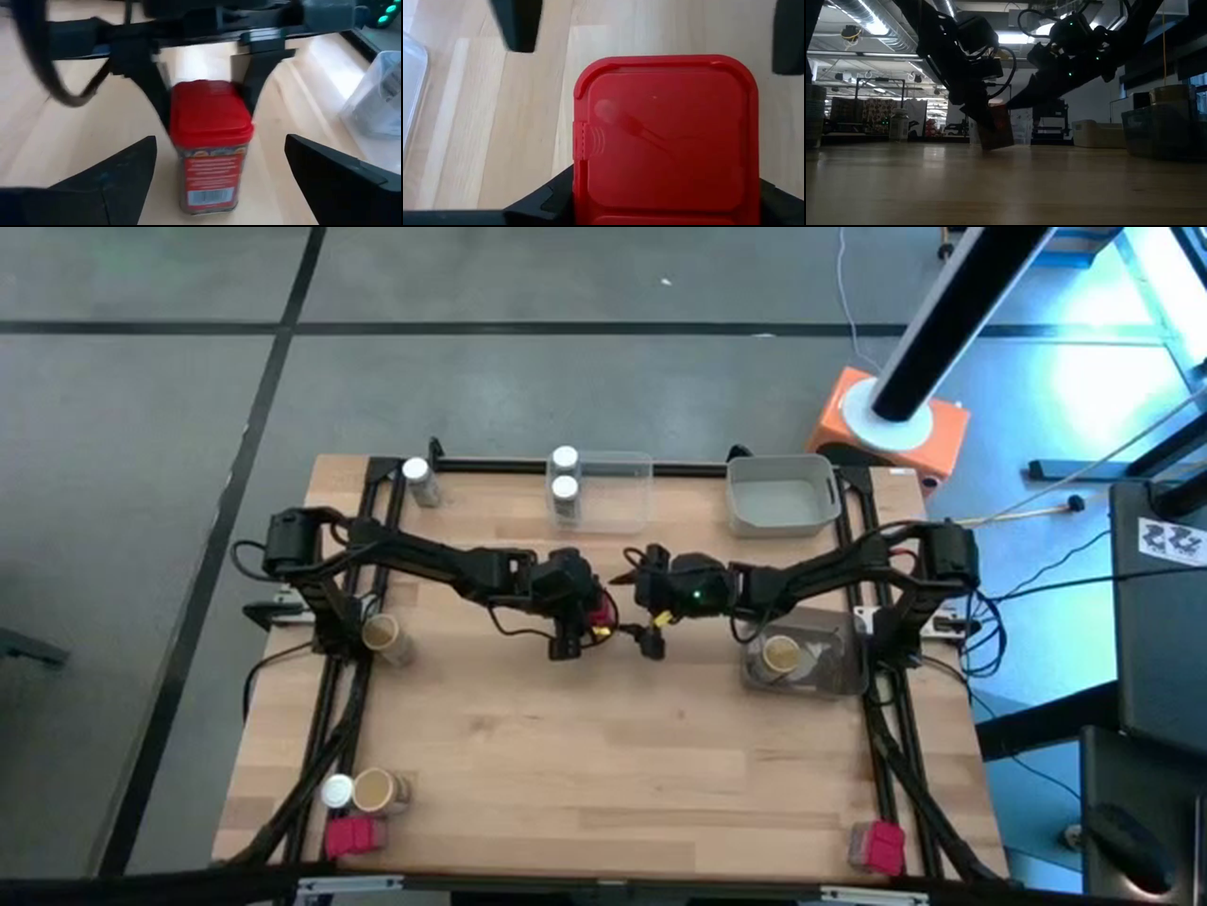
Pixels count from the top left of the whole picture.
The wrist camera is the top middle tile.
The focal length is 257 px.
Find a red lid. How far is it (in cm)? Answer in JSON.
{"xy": [664, 142], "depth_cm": 6.2}
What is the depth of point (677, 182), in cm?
6.2
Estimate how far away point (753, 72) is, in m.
0.145
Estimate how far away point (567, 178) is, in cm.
8.0
